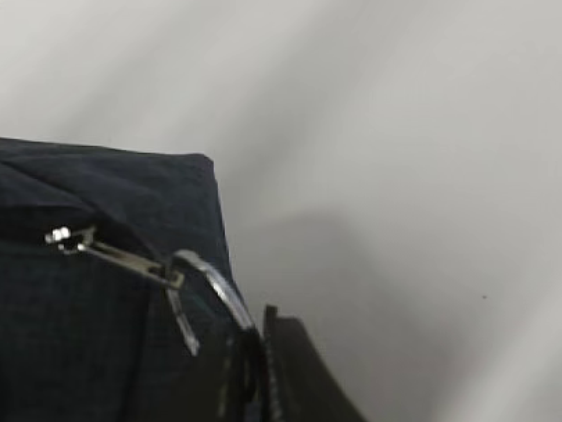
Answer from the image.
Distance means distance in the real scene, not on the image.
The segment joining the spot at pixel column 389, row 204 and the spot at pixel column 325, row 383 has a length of 179 mm.
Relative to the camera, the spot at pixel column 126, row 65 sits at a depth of 441 mm.
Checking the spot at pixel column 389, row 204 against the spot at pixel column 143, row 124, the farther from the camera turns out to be the spot at pixel column 143, row 124.
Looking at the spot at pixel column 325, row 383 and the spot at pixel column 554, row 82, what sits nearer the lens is the spot at pixel column 325, row 383.
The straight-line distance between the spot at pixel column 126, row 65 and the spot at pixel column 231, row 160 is 149 mm.
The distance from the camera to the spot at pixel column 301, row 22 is 366 mm.
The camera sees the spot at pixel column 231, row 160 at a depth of 332 mm.
